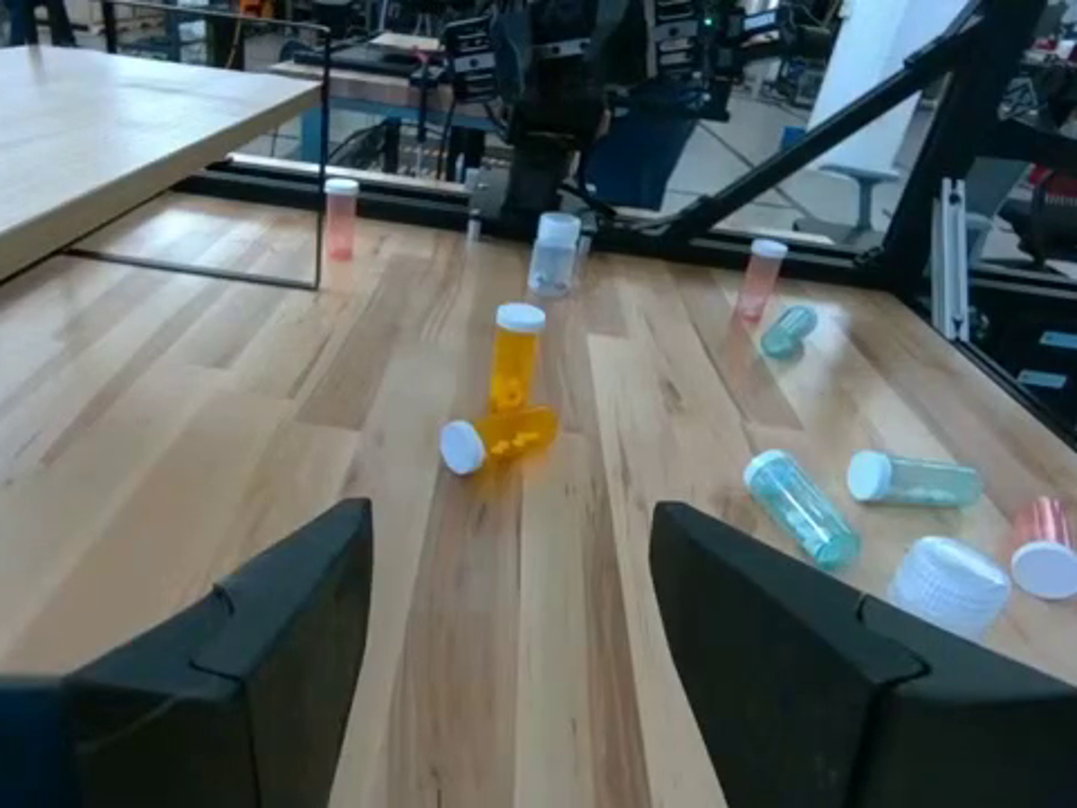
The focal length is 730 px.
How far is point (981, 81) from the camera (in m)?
0.619
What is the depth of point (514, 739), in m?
0.247
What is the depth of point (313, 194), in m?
0.740
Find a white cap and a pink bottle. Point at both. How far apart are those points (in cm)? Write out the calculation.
White cap: pixel (1046, 564), depth ≈ 33.6 cm
Pink bottle: pixel (766, 250), depth ≈ 59.1 cm
Offset in the image plane ≈ 20.4 cm
Depth offset = 59.1 - 33.6 = 25.5 cm
Total distance = √(offset in the image plane² + depth offset²) = √(20.4² + 25.5²) = 32.7 cm
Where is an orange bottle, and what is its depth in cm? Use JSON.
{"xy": [503, 436], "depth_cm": 39.3}
